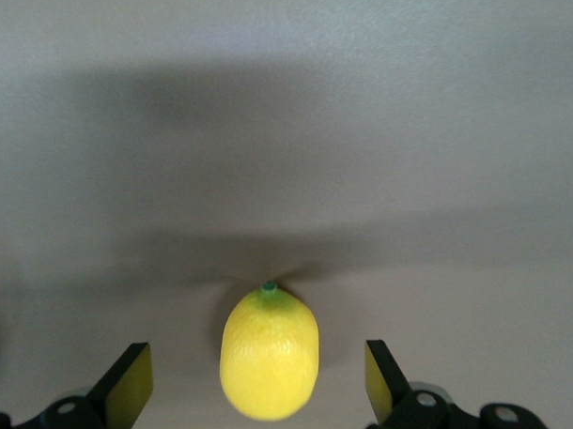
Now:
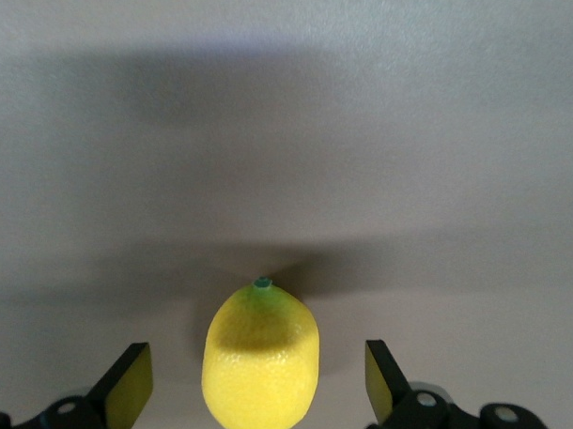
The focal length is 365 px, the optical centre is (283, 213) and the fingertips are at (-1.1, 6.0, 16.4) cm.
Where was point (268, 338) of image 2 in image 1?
[275, 333]
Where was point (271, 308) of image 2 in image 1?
[277, 307]
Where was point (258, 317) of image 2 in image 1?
[267, 316]
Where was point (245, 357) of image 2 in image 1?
[256, 349]
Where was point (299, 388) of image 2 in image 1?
[302, 374]
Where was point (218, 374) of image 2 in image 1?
[234, 364]
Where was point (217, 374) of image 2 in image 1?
[233, 364]
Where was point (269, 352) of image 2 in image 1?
[276, 345]
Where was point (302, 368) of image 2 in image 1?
[305, 357]
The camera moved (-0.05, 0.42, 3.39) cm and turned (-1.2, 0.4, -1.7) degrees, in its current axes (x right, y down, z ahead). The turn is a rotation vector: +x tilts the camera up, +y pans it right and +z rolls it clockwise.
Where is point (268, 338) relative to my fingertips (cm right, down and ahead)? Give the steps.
Match in image 1: (275, 333)
Lens distortion: small
Corrected for the turn = (275, 333) rotated by (1.2, -0.4, 1.7) degrees = (269, 324)
Parallax in y = 324 - 338 = -14 px
Pixels from centre = 324 - 213 = 111 px
Depth = (focal length × move down - pixels from centre × move ahead) / parallax = (365 × 0.42 - 111 × 3.39) / (-14) = (153.3 - 376.29) / (-14) = -222.99 / (-14) = 15.9 cm
Right of the camera = (x - centre x) × depth / focal length = (268 - 283) × 15.9 / 365 = -0.7 cm
Down from the camera = (y - centre y) × depth / focal length = (338 - 213) × 15.9 / 365 = 5.4 cm
From the fingertips = (right, down, depth) - fingertips = (-0.7, 5.4, 15.9) - (-1.1, 6.0, 16.4) = (0.4, -0.6, -0.5) cm
If I closed now, would that point be between the fingertips? yes
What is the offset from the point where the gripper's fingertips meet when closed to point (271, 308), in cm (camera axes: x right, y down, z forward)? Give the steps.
Match in image 1: (277, 307)
Lens distortion: small
Corrected for the turn = (277, 307) rotated by (1.2, -0.4, 1.7) degrees = (272, 299)
Parallax in y = 299 - 308 = -9 px, too small to triangulate
Estimated depth ≈ 17.4 cm
Right of the camera = (x - centre x) × depth / focal length = (271 - 283) × 17.4 / 365 = -0.6 cm
Down from the camera = (y - centre y) × depth / focal length = (308 - 213) × 17.4 / 365 = 4.5 cm
From the fingertips = (right, down, depth) - fingertips = (-0.6, 4.5, 17.4) - (-1.1, 6.0, 16.4) = (0.5, -1.5, 1.0) cm
If I closed now, would that point be between the fingertips? maybe
